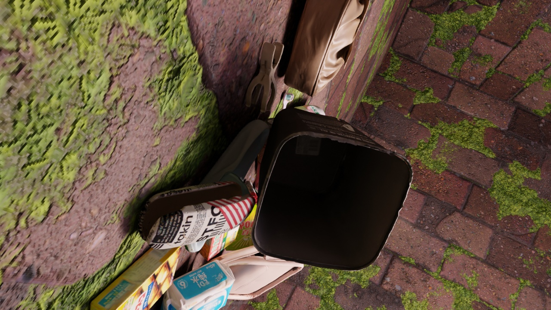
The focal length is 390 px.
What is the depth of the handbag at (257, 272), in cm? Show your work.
Edges: (227, 297), (303, 265)
Actual span across the view ≈ 17.9 cm
Span in pixels = √((303 − 227)² + (297 − 265)²) = 82 px
Distance from the camera = focal length × actual span ÷ span in pixels = 390 × 17.9 ÷ 82 = 85.1 cm
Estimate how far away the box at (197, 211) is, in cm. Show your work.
Edges: (138, 223), (253, 206)
Actual span across the view ≈ 14.9 cm
Span in pixels = √((253 − 138)² + (223 − 206)²) = 116 px
Distance from the camera = focal length × actual span ÷ span in pixels = 390 × 14.9 ÷ 116 = 50.1 cm
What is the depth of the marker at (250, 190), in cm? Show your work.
Edges: (246, 180), (256, 202)
Actual span across the view ≈ 4.9 cm
Span in pixels = √((256 − 246)² + (202 − 180)²) = 24 px
Distance from the camera = focal length × actual span ÷ span in pixels = 390 × 4.9 ÷ 24 = 79.6 cm
